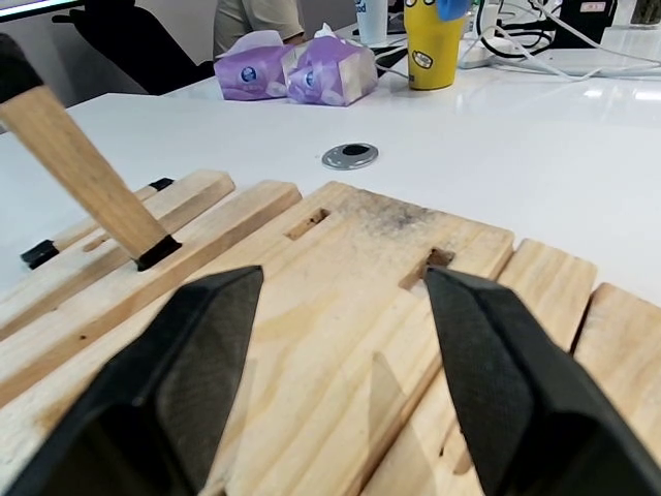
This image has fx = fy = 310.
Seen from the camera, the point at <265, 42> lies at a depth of 54 centimetres.
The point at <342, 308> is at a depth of 15 centimetres.
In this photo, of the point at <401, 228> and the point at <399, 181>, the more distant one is the point at <399, 181>.
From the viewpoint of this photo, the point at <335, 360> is 13 centimetres away.
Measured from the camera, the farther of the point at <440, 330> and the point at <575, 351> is the point at <575, 351>.
